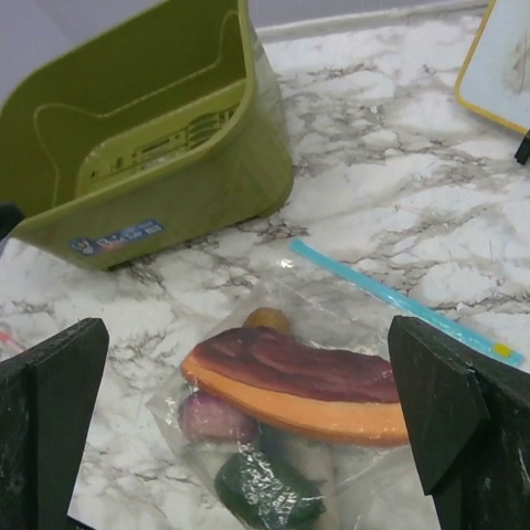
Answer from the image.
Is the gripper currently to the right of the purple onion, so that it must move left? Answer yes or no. yes
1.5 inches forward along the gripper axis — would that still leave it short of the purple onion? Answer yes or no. yes
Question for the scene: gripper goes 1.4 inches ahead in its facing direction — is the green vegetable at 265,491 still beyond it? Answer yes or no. no
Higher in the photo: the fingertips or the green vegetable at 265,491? the fingertips
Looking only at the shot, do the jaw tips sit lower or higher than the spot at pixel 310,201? lower
